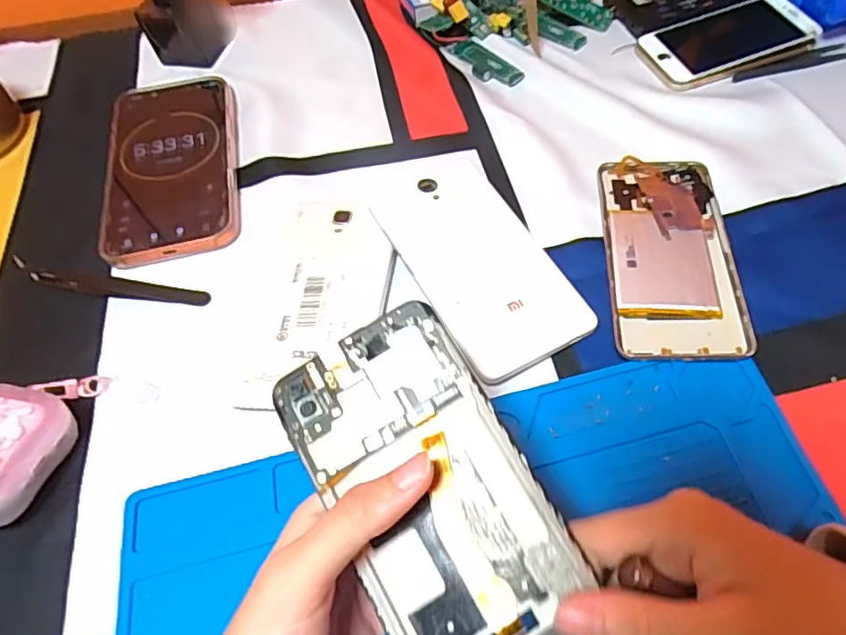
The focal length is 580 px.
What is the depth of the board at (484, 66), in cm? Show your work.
Opposite edges: (450, 44), (516, 85)
Actual size: about 6.2 cm
Size in pixels = sqrt((516 - 450)^2 + (85 - 44)^2) = 78 px
Depth = focal length * actual size / size in pixels = 580 * 6.2 / 78 = 46.1 cm
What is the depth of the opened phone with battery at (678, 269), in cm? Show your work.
Opposite edges: (666, 161), (687, 359)
Actual size: about 12.0 cm
Size in pixels = sqrt((687 - 666)^2 + (359 - 161)^2) = 199 px
Depth = focal length * actual size / size in pixels = 580 * 12.0 / 199 = 35.0 cm
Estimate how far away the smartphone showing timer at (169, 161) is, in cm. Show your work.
Opposite edges: (169, 83), (169, 259)
Actual size: about 12.0 cm
Size in pixels = 259 - 83 = 176 px
Depth = focal length * actual size / size in pixels = 580 * 12.0 / 176 = 39.5 cm
